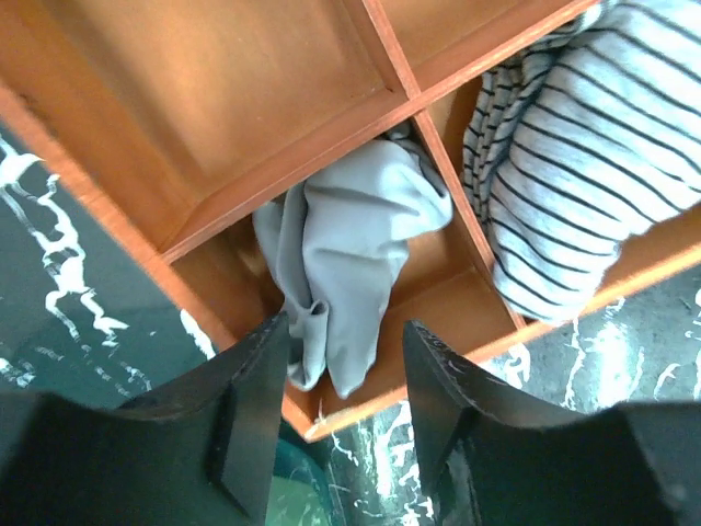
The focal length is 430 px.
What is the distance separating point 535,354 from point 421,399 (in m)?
0.122

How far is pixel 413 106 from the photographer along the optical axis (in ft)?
0.346

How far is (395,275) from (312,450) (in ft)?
0.460

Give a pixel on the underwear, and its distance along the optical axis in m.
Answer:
(351, 229), 0.127 m

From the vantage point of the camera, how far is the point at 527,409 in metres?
0.068

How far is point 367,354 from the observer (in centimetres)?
14.7

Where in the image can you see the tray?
(273, 170)

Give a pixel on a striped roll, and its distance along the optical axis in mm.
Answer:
(570, 155), 111 mm

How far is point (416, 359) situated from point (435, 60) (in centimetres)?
8.9

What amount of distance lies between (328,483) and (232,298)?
0.154m

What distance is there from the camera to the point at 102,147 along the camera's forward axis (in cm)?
12.1

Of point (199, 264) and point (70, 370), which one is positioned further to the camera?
point (70, 370)

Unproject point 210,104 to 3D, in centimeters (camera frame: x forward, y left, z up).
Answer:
(14.3, 4.7, 5.5)

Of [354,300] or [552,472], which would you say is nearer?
[552,472]

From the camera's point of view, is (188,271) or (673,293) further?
(673,293)

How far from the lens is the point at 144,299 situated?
18.2cm

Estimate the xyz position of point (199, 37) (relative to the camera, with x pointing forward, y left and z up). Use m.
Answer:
(0.133, 0.048, 0.072)

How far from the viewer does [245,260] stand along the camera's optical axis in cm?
17.1

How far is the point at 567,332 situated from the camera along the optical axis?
20.6cm

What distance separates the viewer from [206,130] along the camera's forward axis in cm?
14.6
